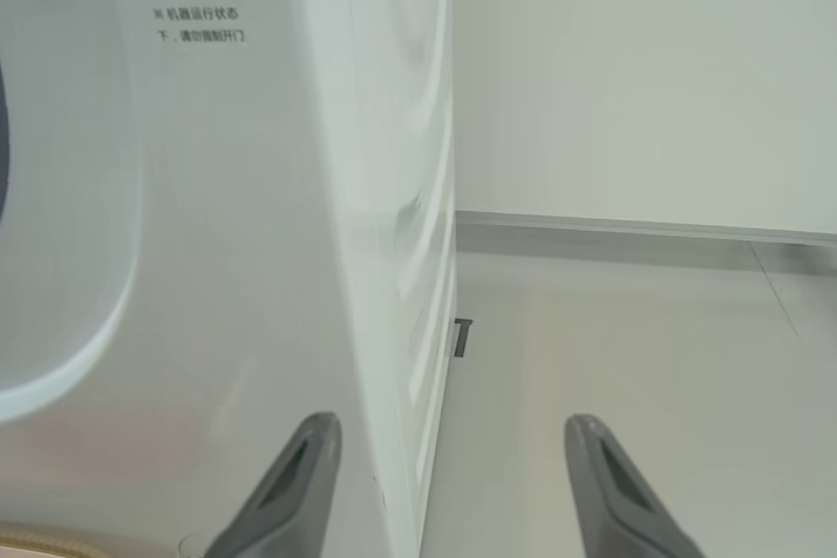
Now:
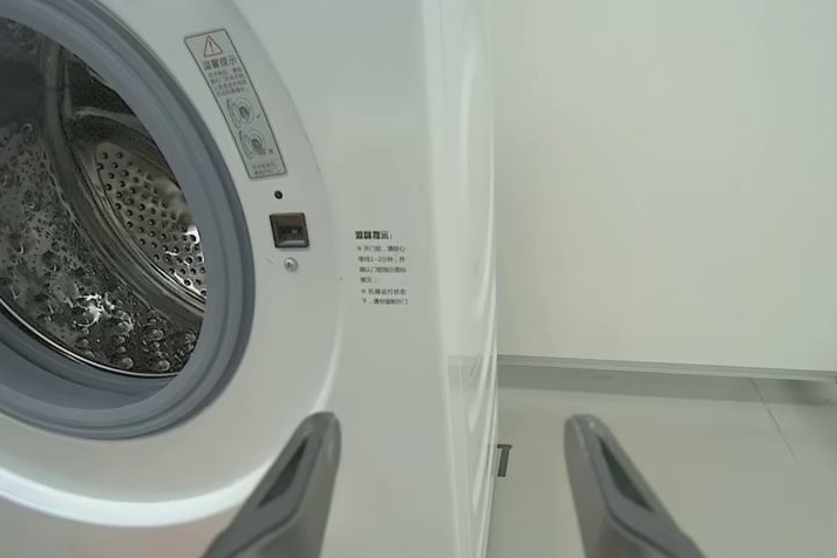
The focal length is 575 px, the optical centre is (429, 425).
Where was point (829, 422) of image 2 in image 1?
[836, 295]
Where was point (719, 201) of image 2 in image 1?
[739, 3]
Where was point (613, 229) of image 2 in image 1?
[603, 40]
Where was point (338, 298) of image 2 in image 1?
[125, 35]
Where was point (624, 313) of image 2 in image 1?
[610, 157]
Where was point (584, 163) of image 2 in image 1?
out of view
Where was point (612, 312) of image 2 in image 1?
[596, 156]
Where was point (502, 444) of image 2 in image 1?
[461, 319]
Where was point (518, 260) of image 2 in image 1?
[482, 84]
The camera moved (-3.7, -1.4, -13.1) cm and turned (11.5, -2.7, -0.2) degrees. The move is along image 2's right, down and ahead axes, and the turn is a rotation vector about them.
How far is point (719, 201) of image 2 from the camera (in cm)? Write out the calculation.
In image 1: (739, 3)
Lens distortion: too large to triangulate
Estimated depth ≈ 80.3 cm
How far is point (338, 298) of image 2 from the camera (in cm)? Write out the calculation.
In image 1: (125, 35)
Lens distortion: too large to triangulate
Estimated depth ≈ 34.7 cm
